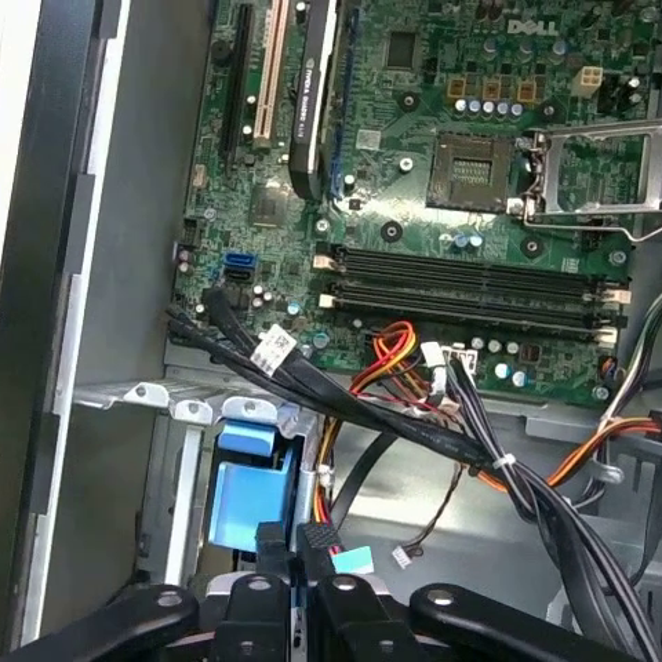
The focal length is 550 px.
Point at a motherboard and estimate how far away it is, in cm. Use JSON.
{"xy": [440, 166], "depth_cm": 30.3}
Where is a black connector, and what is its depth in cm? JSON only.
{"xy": [221, 312], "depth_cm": 26.3}
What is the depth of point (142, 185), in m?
0.253
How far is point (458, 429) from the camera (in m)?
0.260
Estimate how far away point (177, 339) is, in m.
0.322
